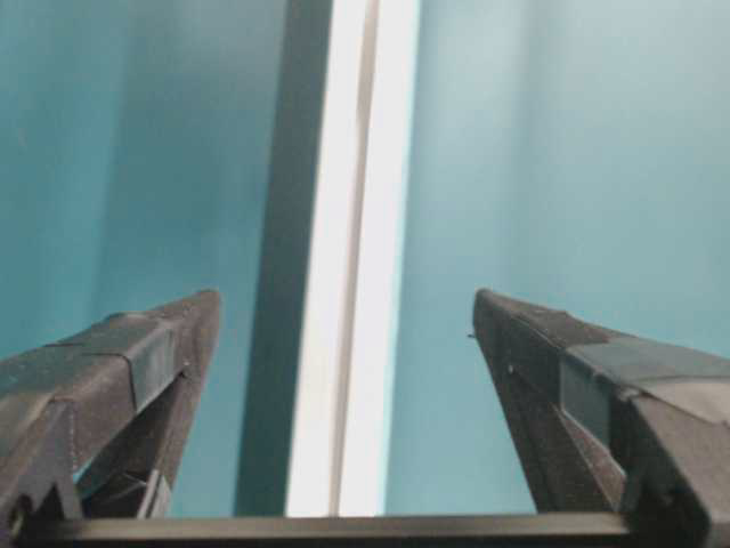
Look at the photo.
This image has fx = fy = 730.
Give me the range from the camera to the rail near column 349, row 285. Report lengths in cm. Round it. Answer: About 29 cm
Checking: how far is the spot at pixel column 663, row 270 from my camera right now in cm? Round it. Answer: About 34 cm
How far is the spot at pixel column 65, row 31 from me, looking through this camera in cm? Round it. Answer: About 34 cm
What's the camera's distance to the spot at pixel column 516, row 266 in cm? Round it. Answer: About 34 cm
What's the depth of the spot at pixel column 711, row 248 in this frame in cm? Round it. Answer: About 34 cm
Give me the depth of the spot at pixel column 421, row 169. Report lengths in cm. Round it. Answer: About 34 cm
